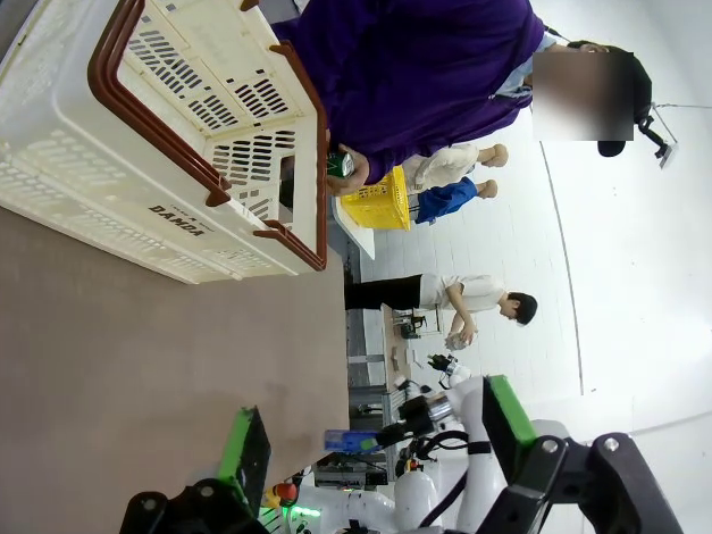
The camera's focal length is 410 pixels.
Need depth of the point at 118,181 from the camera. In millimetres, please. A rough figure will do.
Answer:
226 millimetres
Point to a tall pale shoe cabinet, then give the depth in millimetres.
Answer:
not visible
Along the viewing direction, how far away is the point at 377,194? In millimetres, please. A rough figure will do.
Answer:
1328 millimetres
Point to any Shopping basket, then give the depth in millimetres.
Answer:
142,109, 178 millimetres
